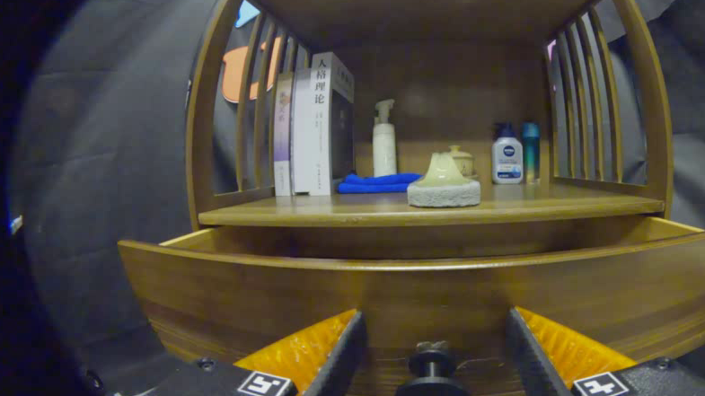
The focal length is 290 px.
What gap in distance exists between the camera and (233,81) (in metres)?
1.009

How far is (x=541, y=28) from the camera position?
1.230 ft

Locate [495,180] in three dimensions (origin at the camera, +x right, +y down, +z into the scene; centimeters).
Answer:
(27.7, -4.0, 51.6)

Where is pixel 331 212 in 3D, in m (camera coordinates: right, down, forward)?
(-0.020, 0.015, 0.277)

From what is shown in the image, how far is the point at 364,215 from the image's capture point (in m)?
0.258

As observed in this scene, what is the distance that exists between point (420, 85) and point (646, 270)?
0.560 m

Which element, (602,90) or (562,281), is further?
(602,90)

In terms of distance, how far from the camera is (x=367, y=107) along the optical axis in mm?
585

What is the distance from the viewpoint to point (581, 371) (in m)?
0.057

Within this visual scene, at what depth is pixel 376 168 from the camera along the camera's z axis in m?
0.545

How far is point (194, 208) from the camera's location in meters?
0.300

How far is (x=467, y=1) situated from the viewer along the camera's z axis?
1.146ft

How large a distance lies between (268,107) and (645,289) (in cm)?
53.7

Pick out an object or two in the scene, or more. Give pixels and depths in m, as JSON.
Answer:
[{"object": "round knob", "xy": [434, 387], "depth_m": 0.095}, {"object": "tabletop", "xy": [434, 210], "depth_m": 0.251}, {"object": "drawer", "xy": [434, 295], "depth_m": 0.133}]

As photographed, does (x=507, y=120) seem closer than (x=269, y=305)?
No

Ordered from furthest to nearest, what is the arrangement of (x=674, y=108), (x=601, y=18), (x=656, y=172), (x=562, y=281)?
(x=601, y=18), (x=674, y=108), (x=656, y=172), (x=562, y=281)

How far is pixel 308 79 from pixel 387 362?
456mm

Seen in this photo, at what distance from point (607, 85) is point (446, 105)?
33.0 centimetres
